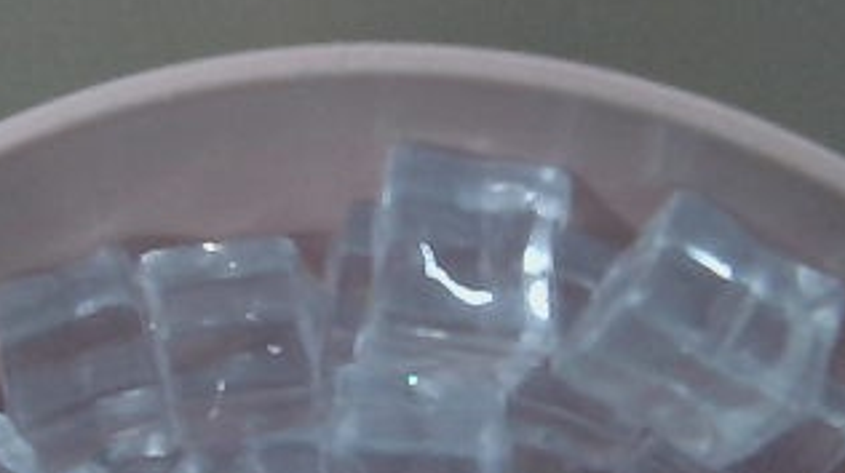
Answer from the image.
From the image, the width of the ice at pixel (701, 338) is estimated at 3.0 centimeters.
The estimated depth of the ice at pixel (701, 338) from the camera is 15.2 centimeters.
